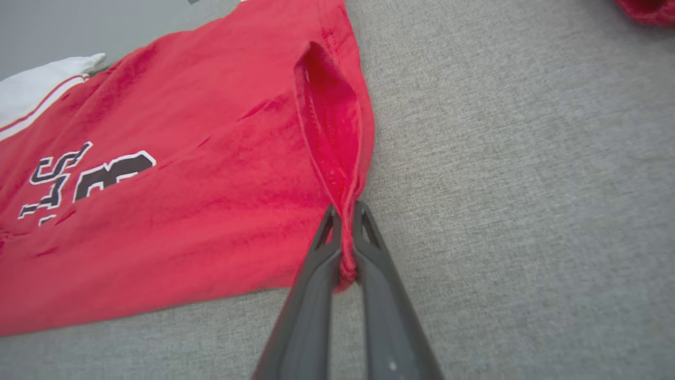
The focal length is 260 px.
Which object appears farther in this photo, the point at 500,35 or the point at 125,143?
the point at 125,143

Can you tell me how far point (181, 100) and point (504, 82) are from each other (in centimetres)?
20.3

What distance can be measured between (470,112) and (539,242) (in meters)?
0.07

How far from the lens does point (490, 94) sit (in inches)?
4.96

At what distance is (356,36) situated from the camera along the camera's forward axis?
0.552 ft

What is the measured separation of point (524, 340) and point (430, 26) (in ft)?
0.54

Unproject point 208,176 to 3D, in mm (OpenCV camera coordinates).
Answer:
(-71, -6, 147)

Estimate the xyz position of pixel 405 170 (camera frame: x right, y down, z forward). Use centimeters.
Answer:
(3.4, -0.8, 12.3)

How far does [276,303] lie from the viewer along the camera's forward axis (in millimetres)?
119

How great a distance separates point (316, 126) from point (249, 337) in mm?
106

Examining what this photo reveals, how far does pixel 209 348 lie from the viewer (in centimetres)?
12.2

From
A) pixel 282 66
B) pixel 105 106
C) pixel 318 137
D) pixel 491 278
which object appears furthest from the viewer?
pixel 105 106

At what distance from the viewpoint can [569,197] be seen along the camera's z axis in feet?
0.33

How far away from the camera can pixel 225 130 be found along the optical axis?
0.15 meters

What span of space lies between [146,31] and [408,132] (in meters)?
0.35

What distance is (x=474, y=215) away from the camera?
0.11 m

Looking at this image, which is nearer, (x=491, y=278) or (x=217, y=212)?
(x=491, y=278)

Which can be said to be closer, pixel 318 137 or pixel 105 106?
pixel 318 137

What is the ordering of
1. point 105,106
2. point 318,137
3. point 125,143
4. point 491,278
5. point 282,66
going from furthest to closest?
point 105,106 > point 125,143 > point 282,66 > point 318,137 > point 491,278

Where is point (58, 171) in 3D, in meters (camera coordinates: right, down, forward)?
(-0.224, -0.013, 0.203)

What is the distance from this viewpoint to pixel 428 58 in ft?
0.47

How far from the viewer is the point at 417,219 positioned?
0.11m

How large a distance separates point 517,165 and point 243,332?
0.470 ft
